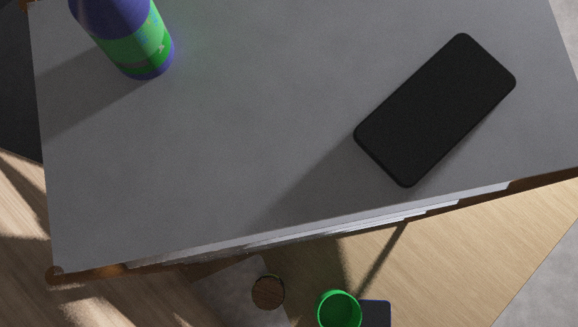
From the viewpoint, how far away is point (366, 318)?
101.2 cm

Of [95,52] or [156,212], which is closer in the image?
[156,212]

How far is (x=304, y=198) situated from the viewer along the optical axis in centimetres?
40.0

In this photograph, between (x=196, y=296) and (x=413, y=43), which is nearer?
(x=413, y=43)

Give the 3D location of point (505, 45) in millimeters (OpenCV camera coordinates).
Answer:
(205, -112, 433)

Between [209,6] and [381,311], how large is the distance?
0.803m

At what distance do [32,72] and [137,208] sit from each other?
52.5cm

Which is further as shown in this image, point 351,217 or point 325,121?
point 351,217

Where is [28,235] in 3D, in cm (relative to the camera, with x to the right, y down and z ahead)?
(-29.2, 8.1, 50.8)

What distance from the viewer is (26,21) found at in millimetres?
687

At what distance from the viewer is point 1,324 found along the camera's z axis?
402 mm

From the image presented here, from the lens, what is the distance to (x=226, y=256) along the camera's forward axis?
102.6 cm

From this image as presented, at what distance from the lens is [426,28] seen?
43.5 cm

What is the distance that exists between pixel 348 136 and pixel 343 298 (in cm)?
69.7

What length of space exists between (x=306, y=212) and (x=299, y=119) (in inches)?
3.37

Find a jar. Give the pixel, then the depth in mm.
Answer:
[268,292], 880 mm

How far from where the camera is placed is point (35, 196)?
631 mm

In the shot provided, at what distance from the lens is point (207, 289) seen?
3.365 feet

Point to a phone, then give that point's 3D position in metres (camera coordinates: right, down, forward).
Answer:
(433, 110), at (0.130, -0.048, 0.410)
